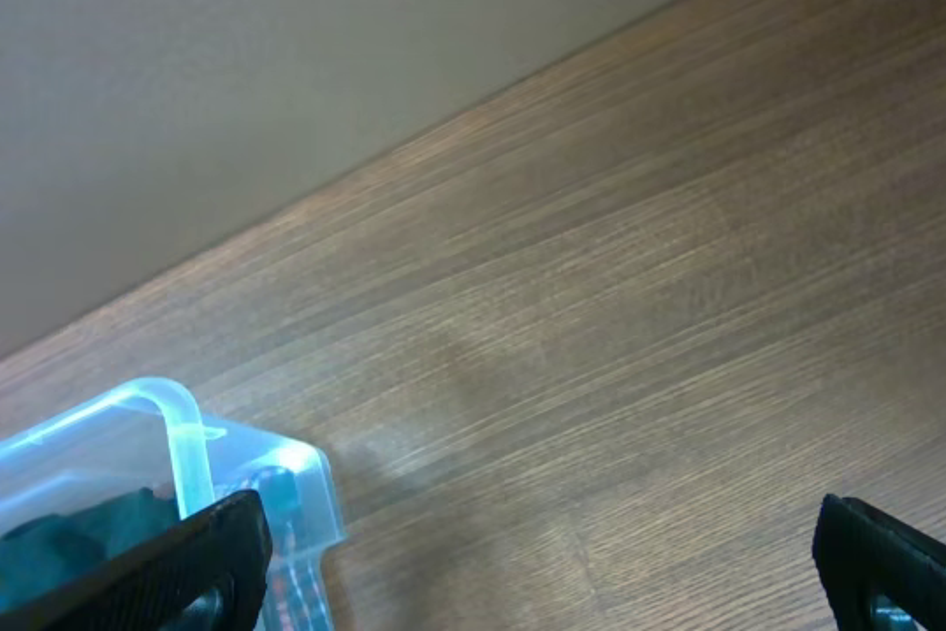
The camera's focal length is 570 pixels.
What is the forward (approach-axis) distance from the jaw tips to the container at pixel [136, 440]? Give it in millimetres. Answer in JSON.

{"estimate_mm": 157}

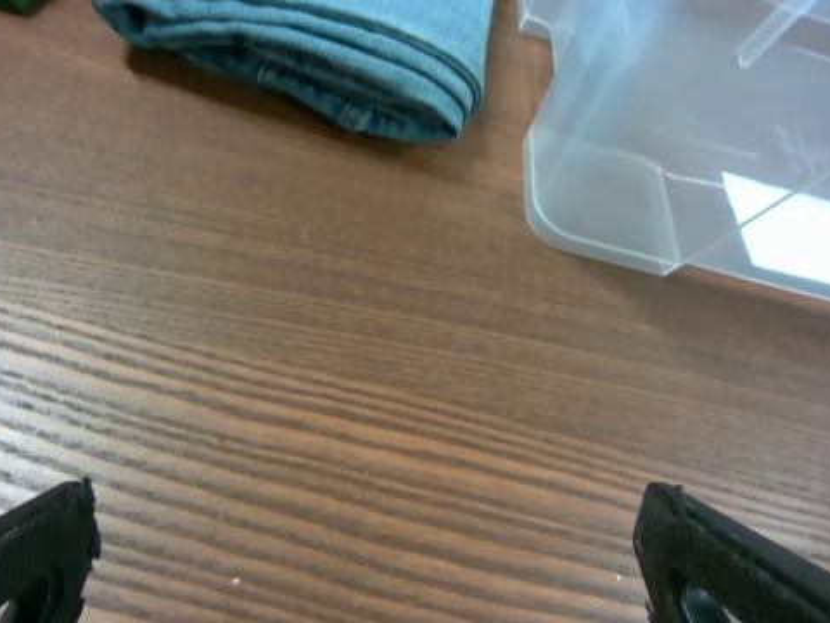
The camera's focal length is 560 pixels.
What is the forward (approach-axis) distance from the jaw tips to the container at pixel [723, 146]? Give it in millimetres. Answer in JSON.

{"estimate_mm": 134}

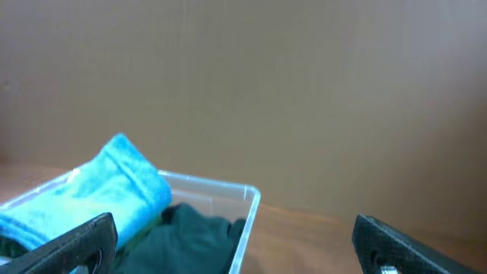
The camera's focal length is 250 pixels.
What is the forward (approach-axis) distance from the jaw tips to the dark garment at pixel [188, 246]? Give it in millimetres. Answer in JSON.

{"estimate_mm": 189}

